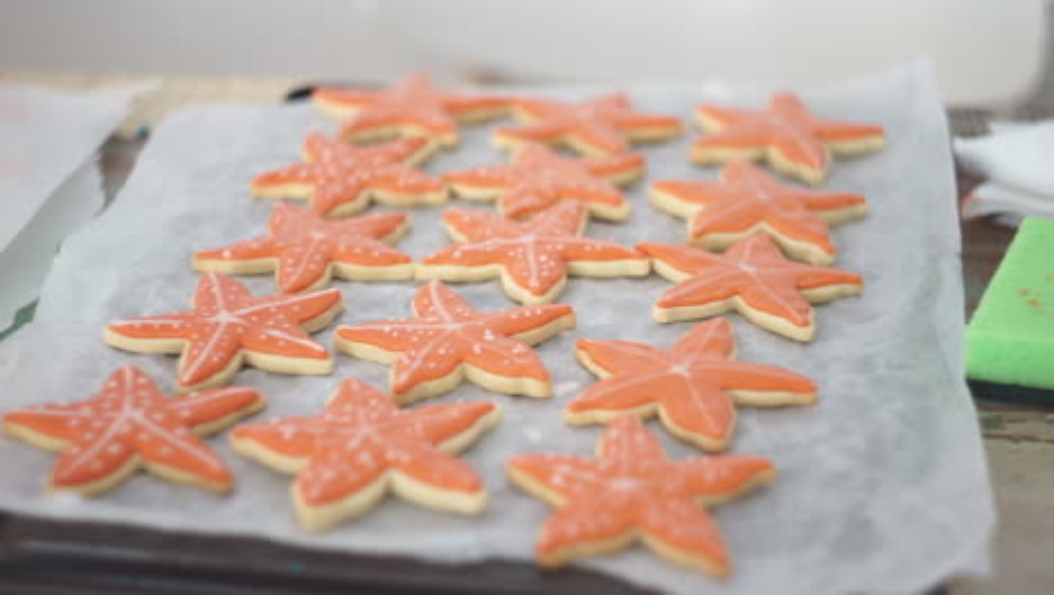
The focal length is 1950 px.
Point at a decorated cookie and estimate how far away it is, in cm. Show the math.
Position in the image: (372, 454)
Endpoints: (235, 449), (496, 424)
Size in pixels = √((496 - 235)² + (449 - 424)²) = 262 px
True size ≈ 8.7 cm
Depth = focal length × true size / size in pixels = 1950 × 8.7 / 262 = 64.8 cm
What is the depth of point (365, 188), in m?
0.84
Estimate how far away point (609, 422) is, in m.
0.67
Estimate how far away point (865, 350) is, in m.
0.72
